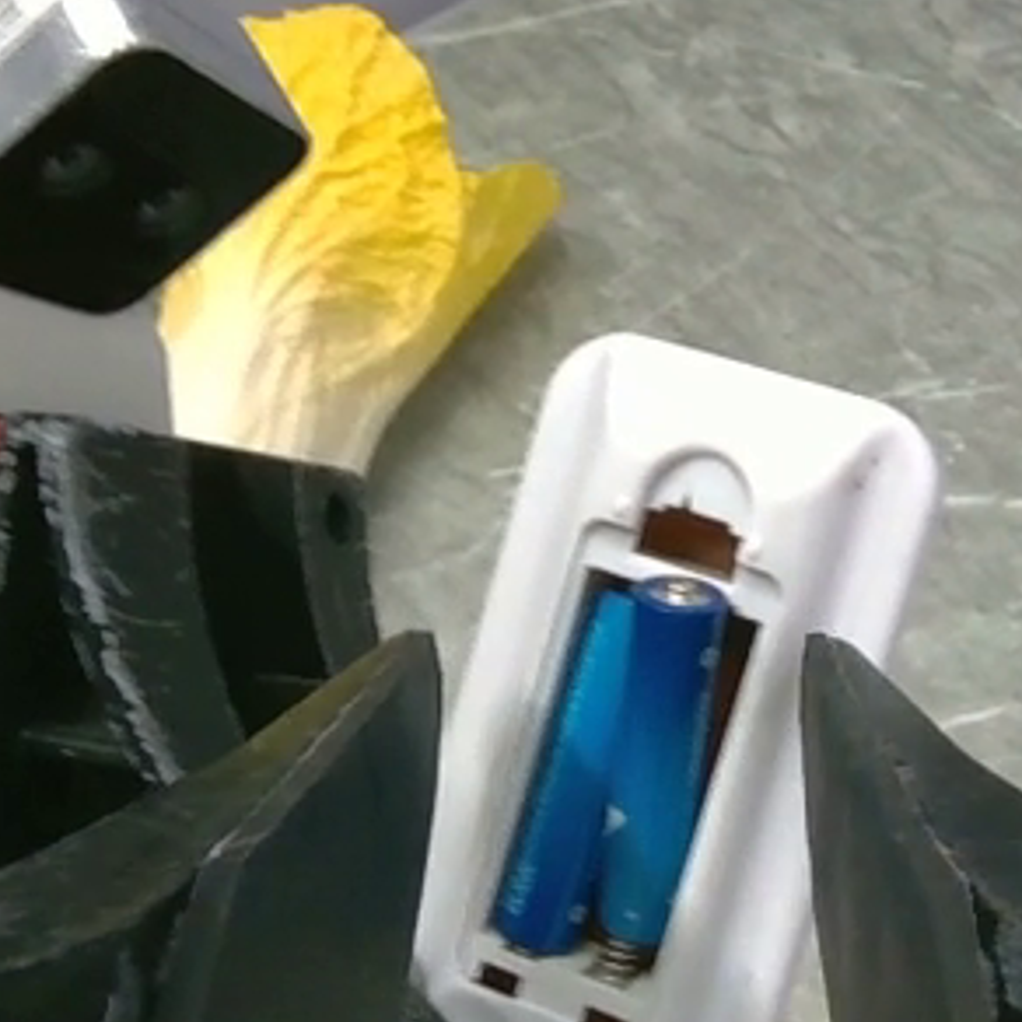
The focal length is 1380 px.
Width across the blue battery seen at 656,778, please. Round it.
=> roughly 0.01m
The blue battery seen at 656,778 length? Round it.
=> roughly 0.05m
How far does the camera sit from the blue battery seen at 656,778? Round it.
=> roughly 0.15m
